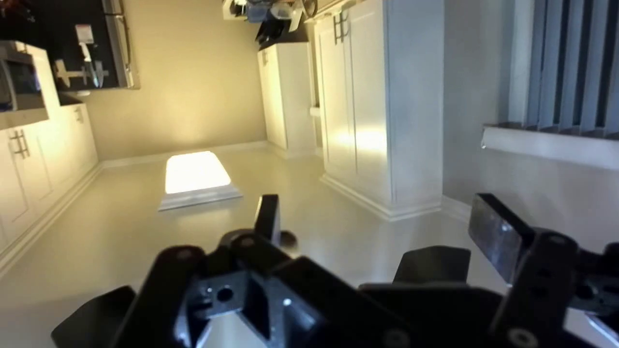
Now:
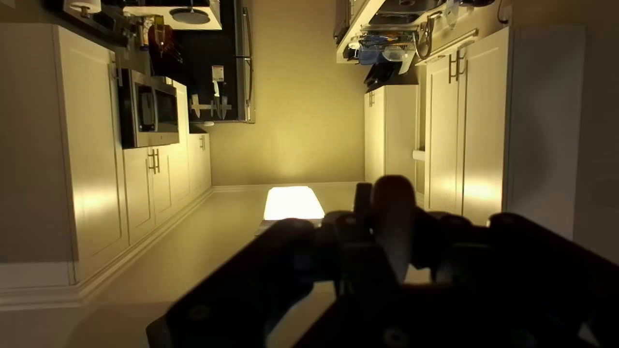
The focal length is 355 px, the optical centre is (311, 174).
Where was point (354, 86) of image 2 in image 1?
[246, 44]
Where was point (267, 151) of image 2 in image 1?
[159, 118]
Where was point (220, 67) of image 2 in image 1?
[87, 27]
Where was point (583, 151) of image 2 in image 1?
[446, 103]
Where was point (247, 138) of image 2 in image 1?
[134, 106]
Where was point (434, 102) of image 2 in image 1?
[325, 61]
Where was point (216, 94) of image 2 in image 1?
[87, 59]
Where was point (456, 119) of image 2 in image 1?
[345, 77]
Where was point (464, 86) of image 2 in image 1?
[349, 47]
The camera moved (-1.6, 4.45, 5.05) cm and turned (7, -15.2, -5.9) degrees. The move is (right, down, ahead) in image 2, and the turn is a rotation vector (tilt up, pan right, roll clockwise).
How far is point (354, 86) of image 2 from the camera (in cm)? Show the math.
Match in image 1: (246, 44)
Lens distortion: small
Corrected for the turn = (246, 44) rotated by (-7, 15.2, 5.9) degrees = (352, 91)
Shift in y = 91 - 86 = 5 px, too small to triangulate
Estimated depth ≈ 410.7 cm
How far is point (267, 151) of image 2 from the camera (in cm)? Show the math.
Match in image 1: (159, 118)
Lens distortion: small
Corrected for the turn = (159, 118) rotated by (-7, 15.2, 5.9) degrees = (266, 155)
Shift in y = 155 - 151 = 4 px, too small to triangulate
Estimated depth ≈ 400.0 cm
